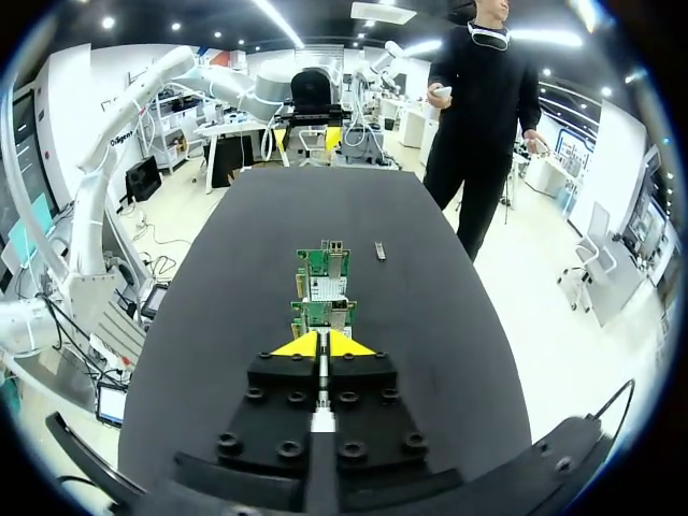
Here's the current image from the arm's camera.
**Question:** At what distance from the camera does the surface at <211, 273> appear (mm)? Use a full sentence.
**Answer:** The surface at <211, 273> has a depth from the camera of 433mm.

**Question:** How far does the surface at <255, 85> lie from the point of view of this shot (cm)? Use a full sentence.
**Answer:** The surface at <255, 85> lies at roughly 43.5cm from the camera.

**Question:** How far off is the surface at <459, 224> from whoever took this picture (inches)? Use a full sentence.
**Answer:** Relative to the camera, the surface at <459, 224> sits at a depth of 43.1in.

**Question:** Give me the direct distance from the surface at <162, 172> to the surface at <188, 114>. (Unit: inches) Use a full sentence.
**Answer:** The segment joining the surface at <162, 172> and the surface at <188, 114> has a length of 45.0in.

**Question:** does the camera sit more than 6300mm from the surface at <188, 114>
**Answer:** No.

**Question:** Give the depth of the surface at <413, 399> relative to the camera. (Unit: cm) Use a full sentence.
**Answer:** The camera is separated from the surface at <413, 399> by 25.7cm.

